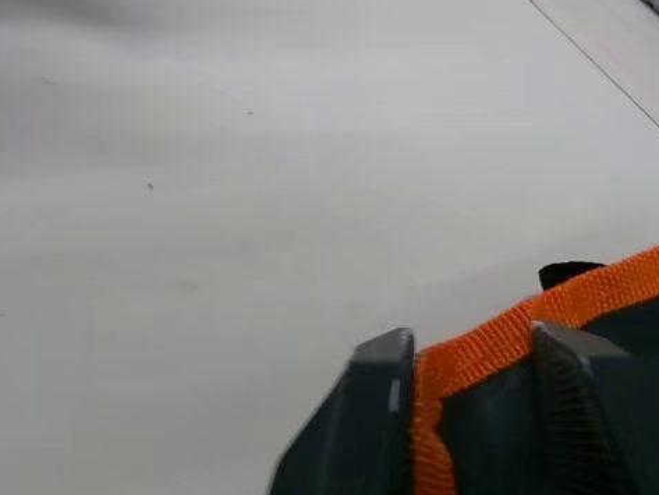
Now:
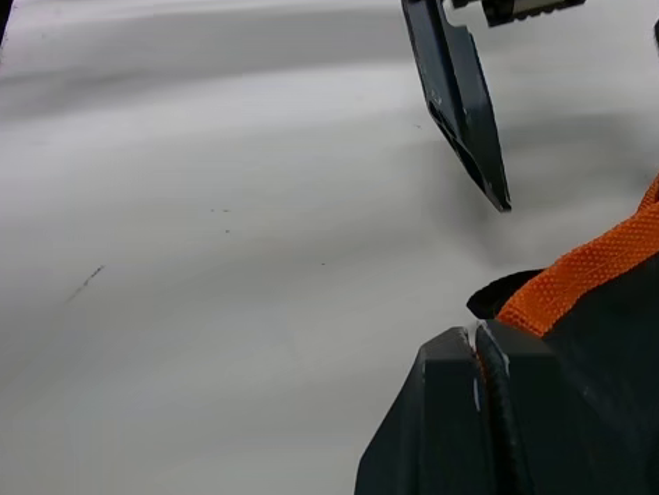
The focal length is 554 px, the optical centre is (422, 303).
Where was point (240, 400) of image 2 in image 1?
out of view
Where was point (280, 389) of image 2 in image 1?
out of view
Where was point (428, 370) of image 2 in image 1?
on the gripper
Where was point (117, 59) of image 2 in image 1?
out of view
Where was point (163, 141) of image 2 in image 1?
out of view
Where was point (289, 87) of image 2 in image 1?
out of view
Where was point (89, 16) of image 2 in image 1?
out of view
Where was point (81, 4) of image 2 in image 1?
out of view
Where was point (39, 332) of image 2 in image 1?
out of view
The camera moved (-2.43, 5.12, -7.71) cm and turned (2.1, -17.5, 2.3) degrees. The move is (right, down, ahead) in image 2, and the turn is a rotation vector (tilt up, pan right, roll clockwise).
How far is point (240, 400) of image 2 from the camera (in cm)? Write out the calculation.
In image 1: out of view, so can't triangulate
Depth by eye ≈ 14.0 cm
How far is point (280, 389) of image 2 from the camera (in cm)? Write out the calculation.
In image 1: out of view, so can't triangulate
Depth by eye ≈ 14.3 cm
